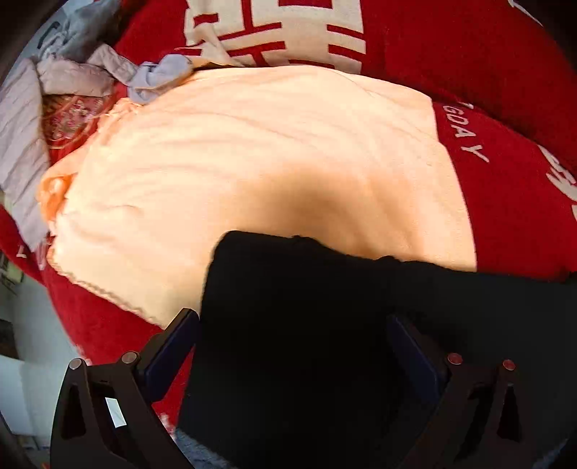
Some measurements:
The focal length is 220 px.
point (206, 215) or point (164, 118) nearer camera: Point (206, 215)
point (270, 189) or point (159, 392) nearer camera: Point (159, 392)
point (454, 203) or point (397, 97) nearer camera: Point (454, 203)
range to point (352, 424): 83 mm
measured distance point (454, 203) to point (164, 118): 297 mm
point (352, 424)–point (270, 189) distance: 146 mm
